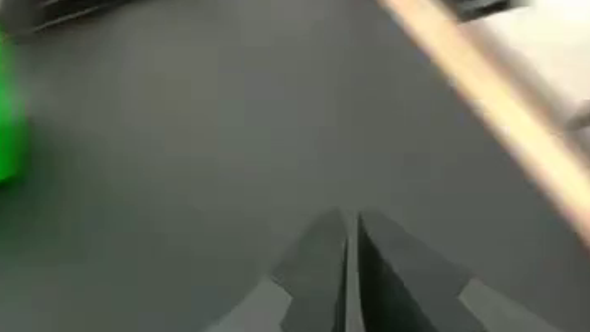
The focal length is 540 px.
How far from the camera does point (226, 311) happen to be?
32.0 cm

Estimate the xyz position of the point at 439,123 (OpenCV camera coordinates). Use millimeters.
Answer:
(103, -31, 382)

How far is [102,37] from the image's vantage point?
1.699 feet

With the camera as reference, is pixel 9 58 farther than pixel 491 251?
Yes

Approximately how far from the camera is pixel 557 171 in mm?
340

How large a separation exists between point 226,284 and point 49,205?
15.8 centimetres

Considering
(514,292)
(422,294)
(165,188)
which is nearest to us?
(422,294)

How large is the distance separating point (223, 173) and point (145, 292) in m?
0.097

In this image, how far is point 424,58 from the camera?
16.84 inches

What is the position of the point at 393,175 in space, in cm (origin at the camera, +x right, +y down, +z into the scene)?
(6.5, 0.6, 36.0)

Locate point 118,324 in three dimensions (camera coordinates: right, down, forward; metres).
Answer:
(-0.106, 0.096, 0.331)

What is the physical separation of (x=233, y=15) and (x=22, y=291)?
296 millimetres

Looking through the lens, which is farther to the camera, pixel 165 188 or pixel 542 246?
pixel 165 188

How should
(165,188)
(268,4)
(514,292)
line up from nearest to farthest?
1. (514,292)
2. (165,188)
3. (268,4)

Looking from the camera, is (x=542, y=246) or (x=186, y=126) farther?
(x=186, y=126)

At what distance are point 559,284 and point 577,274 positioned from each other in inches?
0.49

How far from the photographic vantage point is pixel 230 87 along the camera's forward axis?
0.443 metres

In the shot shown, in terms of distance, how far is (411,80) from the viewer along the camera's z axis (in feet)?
1.356

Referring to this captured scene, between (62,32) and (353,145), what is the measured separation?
336 mm

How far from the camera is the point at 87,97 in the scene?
0.464 m

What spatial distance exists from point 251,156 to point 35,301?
16.8 cm

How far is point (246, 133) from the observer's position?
1.333 feet

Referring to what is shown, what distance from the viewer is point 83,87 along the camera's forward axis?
474 mm
